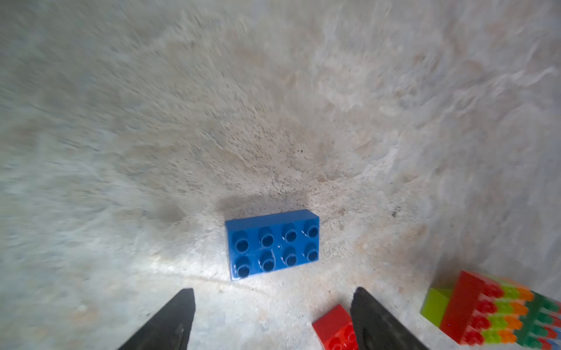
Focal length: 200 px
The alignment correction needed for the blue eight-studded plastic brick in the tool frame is 0.1 centimeters right and 0.2 centimeters up.
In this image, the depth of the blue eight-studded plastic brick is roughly 12.0 centimeters.
